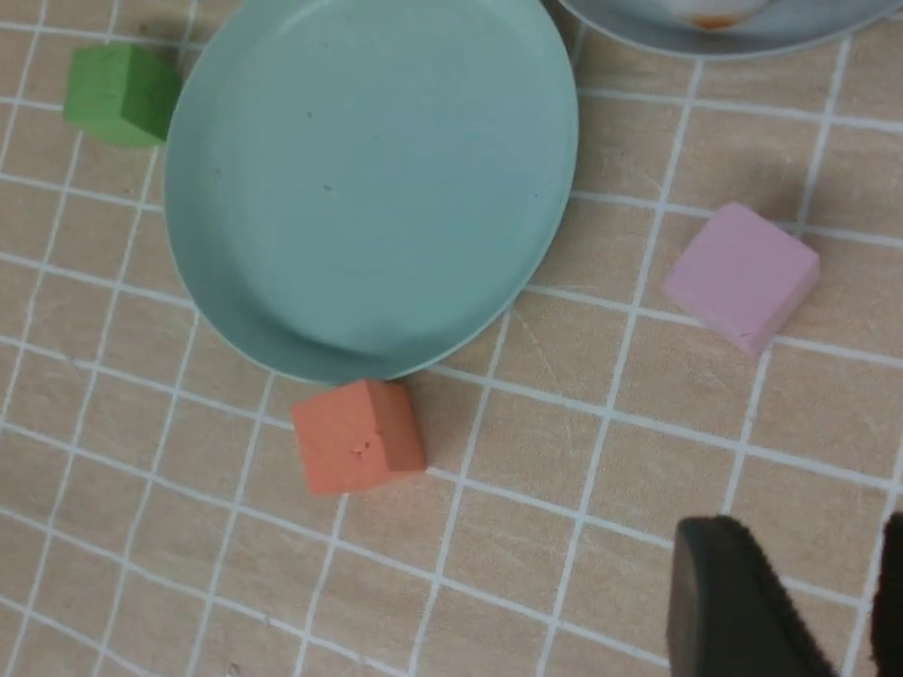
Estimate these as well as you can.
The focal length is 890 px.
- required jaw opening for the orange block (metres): 0.046
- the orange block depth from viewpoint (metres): 0.329
